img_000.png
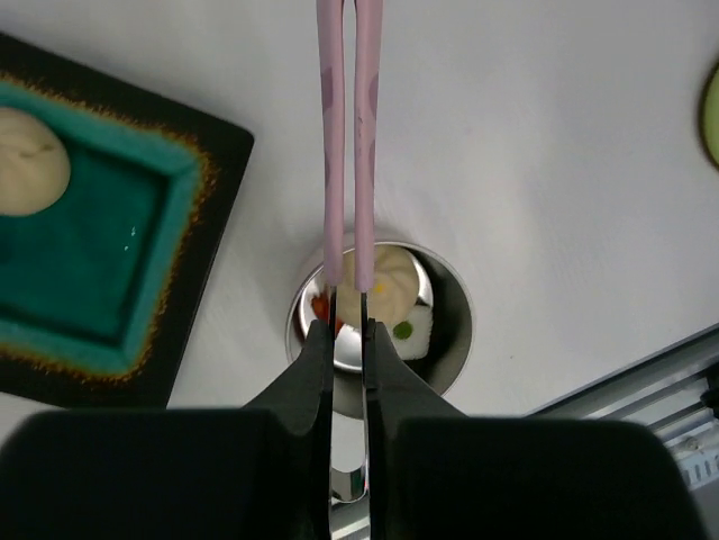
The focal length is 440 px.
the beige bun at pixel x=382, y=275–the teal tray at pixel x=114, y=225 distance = 17.3 cm
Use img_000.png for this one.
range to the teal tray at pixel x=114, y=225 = 27.6 cm
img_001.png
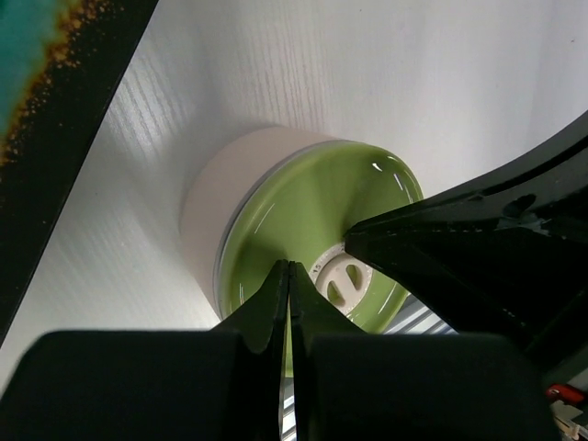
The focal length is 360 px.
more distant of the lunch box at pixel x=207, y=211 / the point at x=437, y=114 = the point at x=437, y=114
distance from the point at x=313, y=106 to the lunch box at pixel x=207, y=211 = 9.7 cm
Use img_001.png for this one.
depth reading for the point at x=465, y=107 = 28.9 cm
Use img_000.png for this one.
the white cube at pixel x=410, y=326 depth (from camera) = 30.3 cm
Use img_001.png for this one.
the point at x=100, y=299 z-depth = 18.6 cm
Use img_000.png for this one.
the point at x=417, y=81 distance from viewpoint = 29.3 cm
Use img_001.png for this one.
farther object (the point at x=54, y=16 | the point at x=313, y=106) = the point at x=313, y=106
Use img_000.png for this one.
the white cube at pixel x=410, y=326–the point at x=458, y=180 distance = 10.9 cm
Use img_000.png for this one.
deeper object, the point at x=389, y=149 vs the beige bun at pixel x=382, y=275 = the point at x=389, y=149
